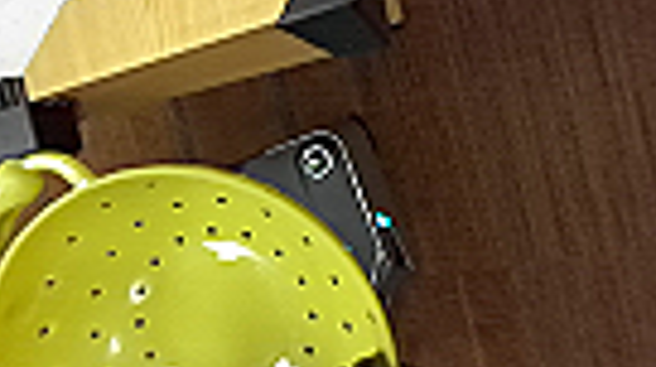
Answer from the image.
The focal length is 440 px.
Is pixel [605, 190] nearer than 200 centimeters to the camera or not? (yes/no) Yes.
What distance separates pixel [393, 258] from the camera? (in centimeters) Approximately 79.7 centimeters.
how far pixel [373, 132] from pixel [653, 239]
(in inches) Approximately 24.2 inches.
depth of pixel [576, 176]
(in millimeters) Approximately 923 millimeters.
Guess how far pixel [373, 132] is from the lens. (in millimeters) Approximately 1044 millimeters.
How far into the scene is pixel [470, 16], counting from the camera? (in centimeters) Approximately 94.2 centimeters.
